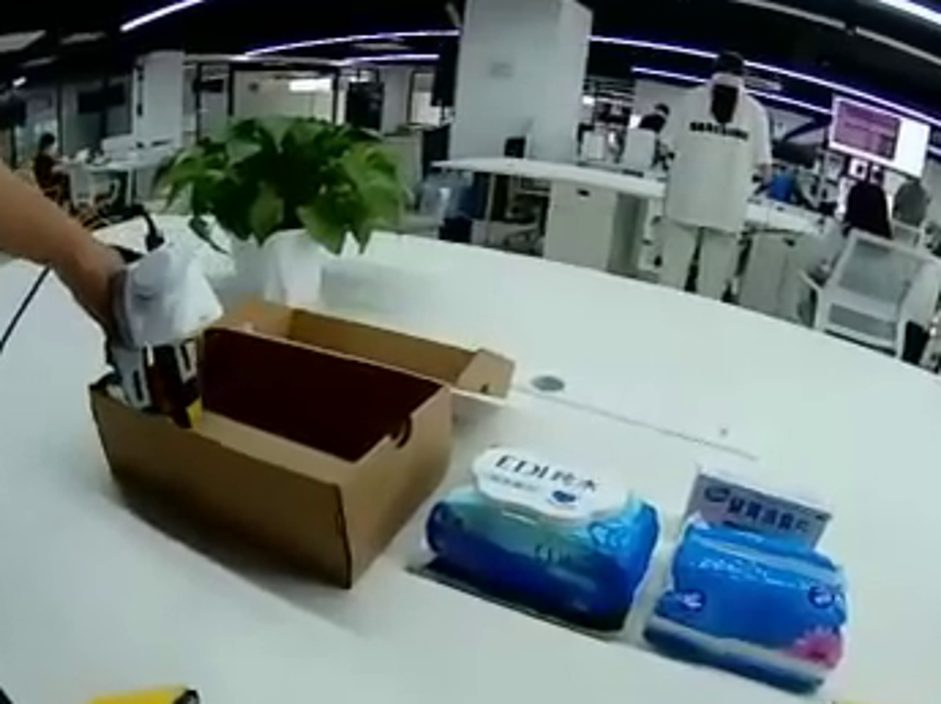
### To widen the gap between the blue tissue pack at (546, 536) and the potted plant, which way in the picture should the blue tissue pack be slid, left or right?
right

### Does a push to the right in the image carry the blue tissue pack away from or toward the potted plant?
away from

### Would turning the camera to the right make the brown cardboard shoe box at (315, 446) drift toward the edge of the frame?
yes

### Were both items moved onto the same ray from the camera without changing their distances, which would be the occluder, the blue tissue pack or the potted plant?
the blue tissue pack

